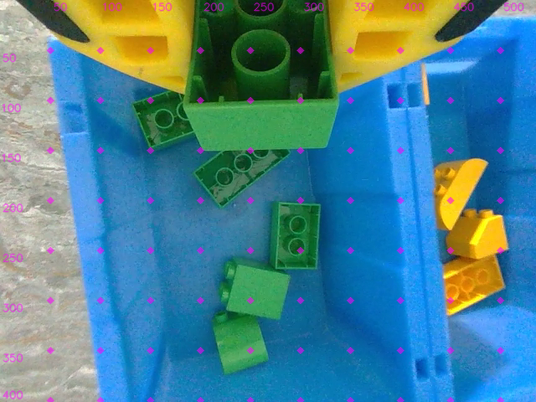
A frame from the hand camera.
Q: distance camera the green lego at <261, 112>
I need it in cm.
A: 7.0
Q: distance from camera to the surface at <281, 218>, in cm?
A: 24.7
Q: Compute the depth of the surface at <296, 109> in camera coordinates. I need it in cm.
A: 6.9
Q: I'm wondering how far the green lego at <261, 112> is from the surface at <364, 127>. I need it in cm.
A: 11.9
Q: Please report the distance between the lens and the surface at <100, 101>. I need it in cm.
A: 14.6
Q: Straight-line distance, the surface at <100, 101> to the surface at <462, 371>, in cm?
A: 24.8
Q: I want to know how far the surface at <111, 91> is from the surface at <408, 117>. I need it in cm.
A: 15.0
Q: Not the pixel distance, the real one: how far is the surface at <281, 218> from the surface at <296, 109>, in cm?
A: 18.2
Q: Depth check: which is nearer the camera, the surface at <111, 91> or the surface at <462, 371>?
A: surface at <111, 91>
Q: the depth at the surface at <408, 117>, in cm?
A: 15.7
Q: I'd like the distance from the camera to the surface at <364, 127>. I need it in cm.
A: 17.4
